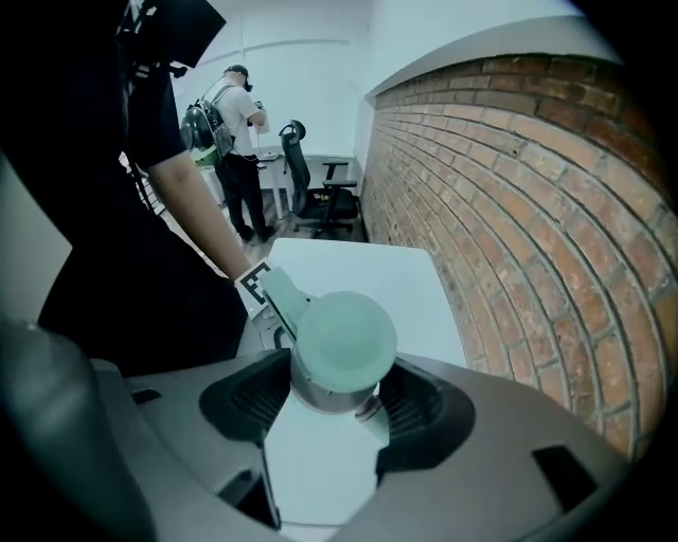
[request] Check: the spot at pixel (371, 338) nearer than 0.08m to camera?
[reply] Yes
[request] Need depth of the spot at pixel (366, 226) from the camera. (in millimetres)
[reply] Depth: 1720mm.
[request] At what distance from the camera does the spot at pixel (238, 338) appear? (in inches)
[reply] That's 14.1in.
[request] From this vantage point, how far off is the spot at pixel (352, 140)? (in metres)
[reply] 1.631m.
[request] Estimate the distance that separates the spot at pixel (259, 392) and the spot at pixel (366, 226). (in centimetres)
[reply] It's about 180.5cm.
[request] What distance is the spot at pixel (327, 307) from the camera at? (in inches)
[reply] The camera is 2.6in from the spot at pixel (327, 307).
